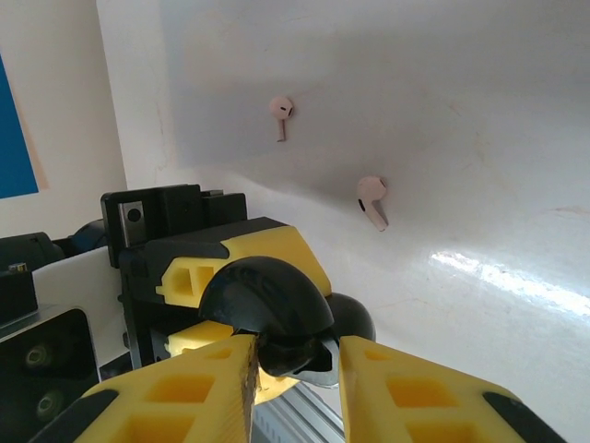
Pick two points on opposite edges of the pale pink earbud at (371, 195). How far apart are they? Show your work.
Physical size ≈ 2.7 cm
Opposite edges: (371, 176), (372, 222)
Size in the image = sqrt((372 - 371)^2 + (222 - 176)^2) = 46 px
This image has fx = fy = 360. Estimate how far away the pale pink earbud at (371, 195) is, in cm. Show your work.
Depth = focal length * physical size / size in the image = 360 * 2.7 / 46 = 21.1 cm
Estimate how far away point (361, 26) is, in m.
0.196
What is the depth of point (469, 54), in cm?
15.7
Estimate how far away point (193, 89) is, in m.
0.363
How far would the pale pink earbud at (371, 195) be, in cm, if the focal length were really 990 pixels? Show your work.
Depth = focal length * physical size / size in the image = 990 * 2.7 / 46 = 58.1 cm
